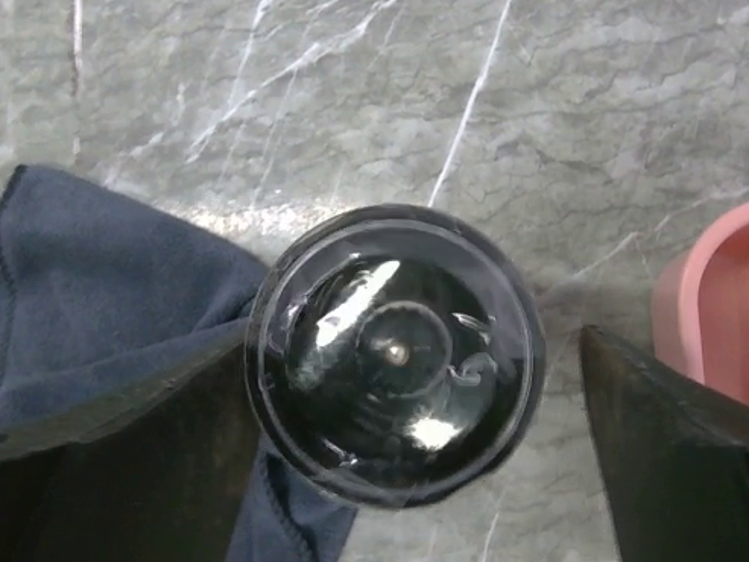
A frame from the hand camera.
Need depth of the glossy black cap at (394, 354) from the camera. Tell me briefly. Close to 4.7 inches.
